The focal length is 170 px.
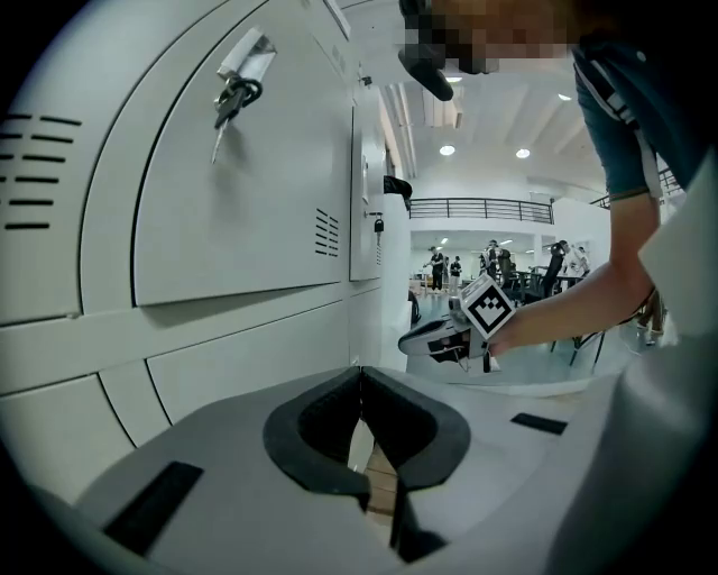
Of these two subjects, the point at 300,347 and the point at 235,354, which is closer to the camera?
the point at 235,354

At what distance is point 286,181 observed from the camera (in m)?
0.151

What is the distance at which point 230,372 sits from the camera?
10.5 centimetres

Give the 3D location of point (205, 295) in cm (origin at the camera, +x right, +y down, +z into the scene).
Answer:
(-10.0, 0.6, 8.8)

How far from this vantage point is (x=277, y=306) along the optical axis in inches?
6.20

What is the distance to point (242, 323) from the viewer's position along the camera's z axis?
120 millimetres

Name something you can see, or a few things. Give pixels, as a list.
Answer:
- keyed door [235,96]

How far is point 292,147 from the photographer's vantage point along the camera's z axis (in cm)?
14.9

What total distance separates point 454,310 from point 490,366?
119mm

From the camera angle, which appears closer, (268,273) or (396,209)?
(268,273)

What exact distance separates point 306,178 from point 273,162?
55 millimetres

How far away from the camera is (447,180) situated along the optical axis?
592.7cm

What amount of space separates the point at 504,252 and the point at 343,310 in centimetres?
365.8

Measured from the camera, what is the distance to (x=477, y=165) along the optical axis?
5.169m

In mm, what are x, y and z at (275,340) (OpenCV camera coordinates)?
(-83, 54, 154)

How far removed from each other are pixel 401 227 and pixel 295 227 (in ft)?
1.920

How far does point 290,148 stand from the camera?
0.481 ft

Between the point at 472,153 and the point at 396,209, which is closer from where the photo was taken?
the point at 396,209
